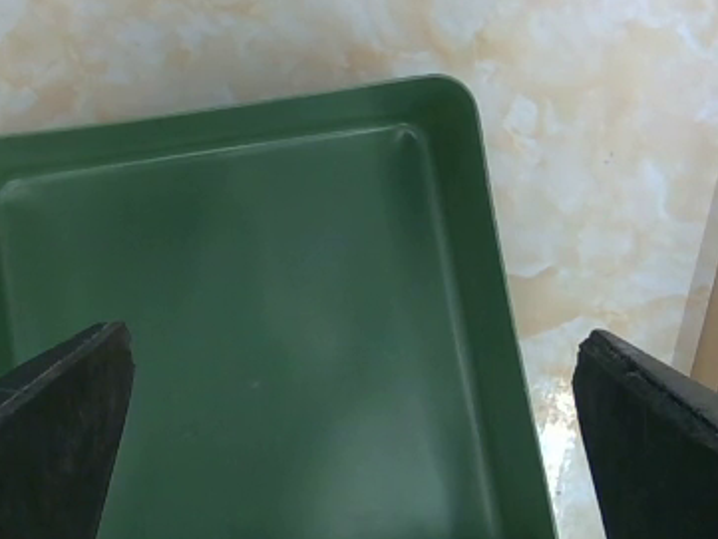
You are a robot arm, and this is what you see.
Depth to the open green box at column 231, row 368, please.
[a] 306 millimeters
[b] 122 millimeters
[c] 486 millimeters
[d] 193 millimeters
a
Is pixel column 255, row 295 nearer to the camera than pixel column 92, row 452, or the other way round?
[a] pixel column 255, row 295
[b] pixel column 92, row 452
b
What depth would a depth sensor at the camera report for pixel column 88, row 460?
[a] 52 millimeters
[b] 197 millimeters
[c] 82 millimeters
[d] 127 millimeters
d
